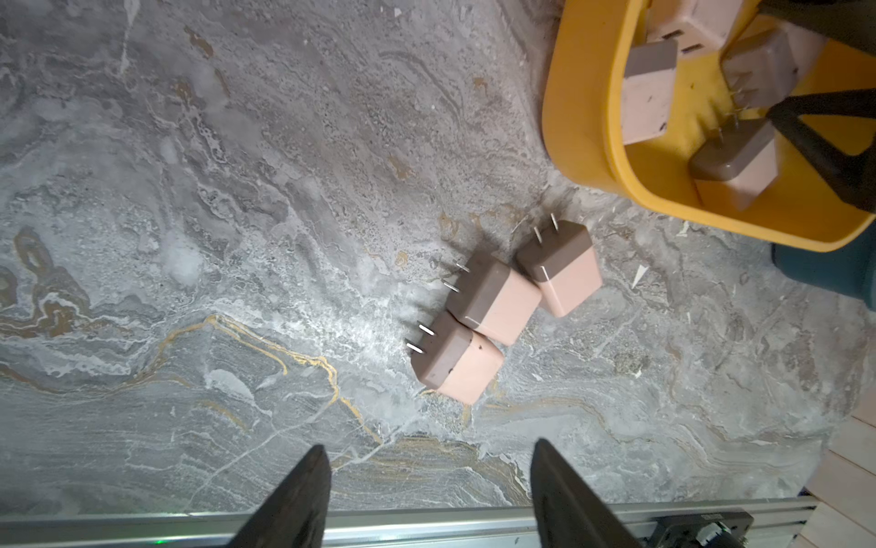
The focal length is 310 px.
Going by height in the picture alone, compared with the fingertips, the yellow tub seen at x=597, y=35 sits higher.
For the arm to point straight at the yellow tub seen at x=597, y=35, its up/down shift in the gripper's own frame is 11.6 cm up.
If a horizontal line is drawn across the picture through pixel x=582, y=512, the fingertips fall above it.
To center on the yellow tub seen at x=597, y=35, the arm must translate right.
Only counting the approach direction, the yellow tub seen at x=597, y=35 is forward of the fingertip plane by 9.6 cm.
